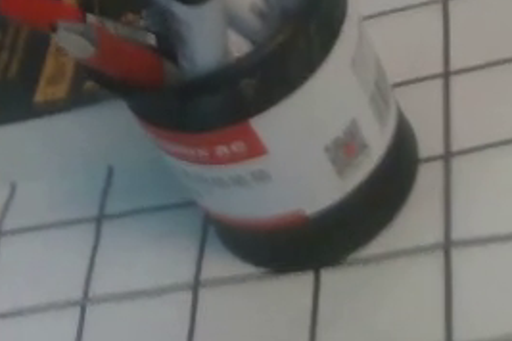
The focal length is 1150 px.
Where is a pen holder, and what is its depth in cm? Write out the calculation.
Pixel: (290, 142)
Opposite edges: (192, 192), (379, 61)
Apparent size = √((379 − 192)² + (192 − 61)²) = 228 px
True size ≈ 7.6 cm
Depth = focal length × true size ÷ apparent size = 1150 × 7.6 ÷ 228 = 38.3 cm
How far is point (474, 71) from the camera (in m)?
0.432
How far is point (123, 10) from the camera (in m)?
0.478
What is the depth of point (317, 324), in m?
0.397
